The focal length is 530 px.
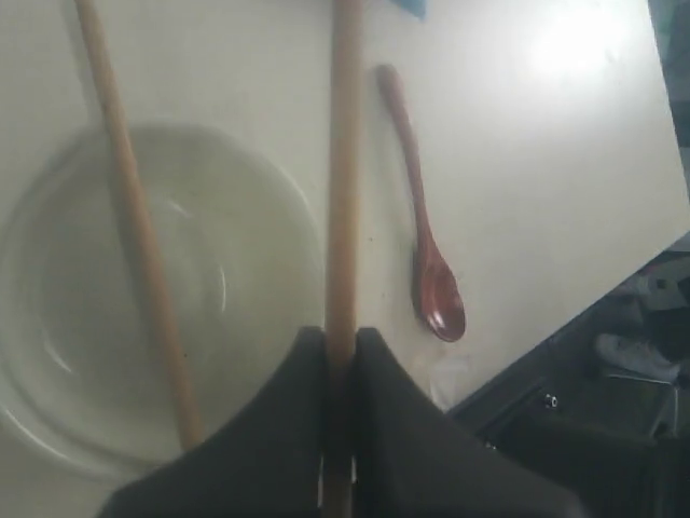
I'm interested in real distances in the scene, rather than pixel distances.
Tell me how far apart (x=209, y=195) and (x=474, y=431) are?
0.215 metres

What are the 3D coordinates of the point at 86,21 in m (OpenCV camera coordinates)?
(-0.113, -0.094, 0.235)

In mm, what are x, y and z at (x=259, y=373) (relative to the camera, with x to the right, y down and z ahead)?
(-40, 66, 251)

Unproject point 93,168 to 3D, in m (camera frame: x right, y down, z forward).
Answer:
(-0.107, -0.028, 0.227)

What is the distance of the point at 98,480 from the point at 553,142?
41.9 centimetres

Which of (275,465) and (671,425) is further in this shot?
(671,425)

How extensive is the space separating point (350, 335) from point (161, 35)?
20.5 centimetres

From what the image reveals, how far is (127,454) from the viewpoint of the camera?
22.1cm

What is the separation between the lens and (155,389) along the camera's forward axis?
0.748ft

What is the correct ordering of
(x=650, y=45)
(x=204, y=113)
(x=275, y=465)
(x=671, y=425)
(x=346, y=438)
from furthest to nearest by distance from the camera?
(x=671, y=425) > (x=650, y=45) > (x=204, y=113) > (x=346, y=438) > (x=275, y=465)

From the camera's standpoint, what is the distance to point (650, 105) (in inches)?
24.04

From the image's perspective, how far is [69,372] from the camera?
0.211 metres

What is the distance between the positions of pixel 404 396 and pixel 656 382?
2404mm

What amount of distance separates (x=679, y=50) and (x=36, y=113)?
143.0 cm

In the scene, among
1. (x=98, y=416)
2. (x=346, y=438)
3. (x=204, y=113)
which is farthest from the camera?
(x=204, y=113)

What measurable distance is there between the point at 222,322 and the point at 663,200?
55.2 cm

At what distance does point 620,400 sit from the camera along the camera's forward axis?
198.8 cm

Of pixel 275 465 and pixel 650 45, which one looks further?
pixel 650 45

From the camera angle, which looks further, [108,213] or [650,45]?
[650,45]

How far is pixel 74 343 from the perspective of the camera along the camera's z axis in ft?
0.697

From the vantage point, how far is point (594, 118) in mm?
521

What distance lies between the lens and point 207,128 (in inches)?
10.35

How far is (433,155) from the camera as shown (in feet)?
1.202
